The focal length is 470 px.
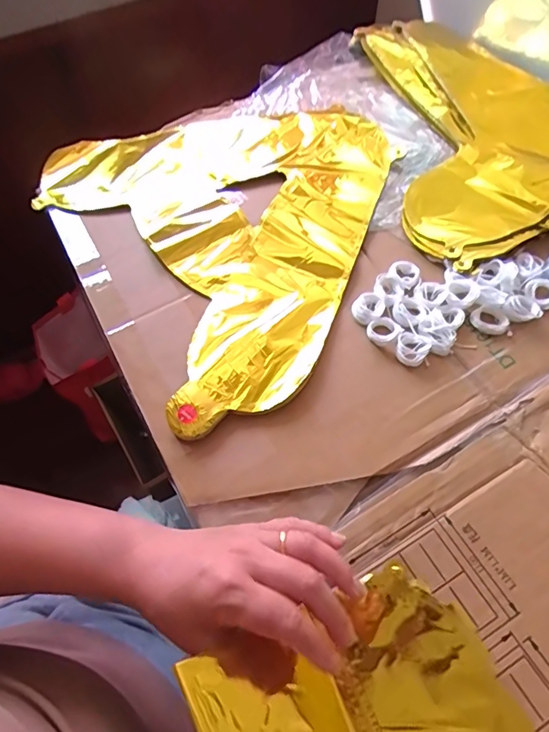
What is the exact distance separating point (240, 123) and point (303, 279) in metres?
0.26

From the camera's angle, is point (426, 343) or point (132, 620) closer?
point (426, 343)

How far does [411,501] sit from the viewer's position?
13.69 inches

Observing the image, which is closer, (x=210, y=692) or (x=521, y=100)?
(x=210, y=692)

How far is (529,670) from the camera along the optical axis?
11.61 inches

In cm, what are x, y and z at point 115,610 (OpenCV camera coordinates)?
(-14.9, 22.9, 44.0)

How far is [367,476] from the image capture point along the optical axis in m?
0.36

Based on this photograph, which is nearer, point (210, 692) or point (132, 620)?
point (210, 692)

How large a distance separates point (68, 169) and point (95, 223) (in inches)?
4.01

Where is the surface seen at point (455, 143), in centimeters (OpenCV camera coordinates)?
(20.6, -25.2, 54.2)

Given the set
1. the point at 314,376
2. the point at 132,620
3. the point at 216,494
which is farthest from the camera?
the point at 132,620

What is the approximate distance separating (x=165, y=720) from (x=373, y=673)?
6.73 inches

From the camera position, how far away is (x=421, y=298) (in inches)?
16.76

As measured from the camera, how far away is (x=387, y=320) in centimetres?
41.2

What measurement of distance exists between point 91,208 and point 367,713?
51.5 centimetres

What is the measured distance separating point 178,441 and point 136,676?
191 mm

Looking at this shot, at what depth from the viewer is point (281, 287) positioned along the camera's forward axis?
0.44 meters

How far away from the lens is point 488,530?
0.33m

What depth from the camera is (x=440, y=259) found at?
0.45 metres

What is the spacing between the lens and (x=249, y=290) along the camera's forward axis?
442 mm

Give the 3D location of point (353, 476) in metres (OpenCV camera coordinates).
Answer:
(0.060, 0.083, 0.357)

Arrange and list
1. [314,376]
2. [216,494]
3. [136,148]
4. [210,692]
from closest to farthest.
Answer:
[210,692] < [216,494] < [314,376] < [136,148]

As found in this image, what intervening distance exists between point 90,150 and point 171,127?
10.1 centimetres
